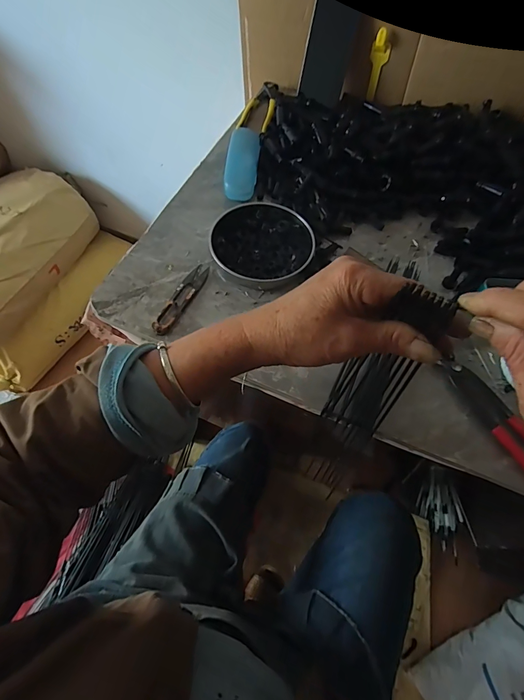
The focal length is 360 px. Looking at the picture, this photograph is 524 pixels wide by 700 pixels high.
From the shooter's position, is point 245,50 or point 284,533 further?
point 284,533

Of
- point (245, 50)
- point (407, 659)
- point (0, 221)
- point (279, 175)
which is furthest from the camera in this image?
point (0, 221)

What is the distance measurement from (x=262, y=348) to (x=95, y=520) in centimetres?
102.2

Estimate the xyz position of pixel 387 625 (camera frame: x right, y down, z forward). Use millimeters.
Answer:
(166, 366, 486)

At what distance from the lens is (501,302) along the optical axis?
18.5 cm

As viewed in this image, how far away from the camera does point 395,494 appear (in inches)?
44.96

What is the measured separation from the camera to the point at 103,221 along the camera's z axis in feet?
4.516

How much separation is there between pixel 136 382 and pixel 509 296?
0.221 m

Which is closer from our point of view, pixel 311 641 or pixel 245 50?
pixel 311 641

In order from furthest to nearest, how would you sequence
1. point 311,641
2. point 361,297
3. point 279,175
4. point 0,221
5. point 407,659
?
point 0,221, point 407,659, point 279,175, point 311,641, point 361,297

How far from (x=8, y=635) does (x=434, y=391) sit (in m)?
0.427

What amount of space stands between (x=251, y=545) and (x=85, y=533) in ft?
1.511

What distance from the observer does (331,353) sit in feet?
0.779

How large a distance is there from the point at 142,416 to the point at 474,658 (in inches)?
43.84

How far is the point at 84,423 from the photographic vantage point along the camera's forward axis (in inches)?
9.62

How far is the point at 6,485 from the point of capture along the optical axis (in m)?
0.217

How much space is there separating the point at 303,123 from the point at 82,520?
3.669ft

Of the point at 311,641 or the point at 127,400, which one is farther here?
the point at 311,641

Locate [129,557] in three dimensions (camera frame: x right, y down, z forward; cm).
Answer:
(-18.0, 28.1, 49.5)

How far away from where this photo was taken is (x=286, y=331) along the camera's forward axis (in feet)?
0.779

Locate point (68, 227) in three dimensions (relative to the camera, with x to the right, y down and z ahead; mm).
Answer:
(-609, -384, 1150)

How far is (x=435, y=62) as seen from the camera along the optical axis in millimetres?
633

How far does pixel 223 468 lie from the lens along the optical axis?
59.3cm
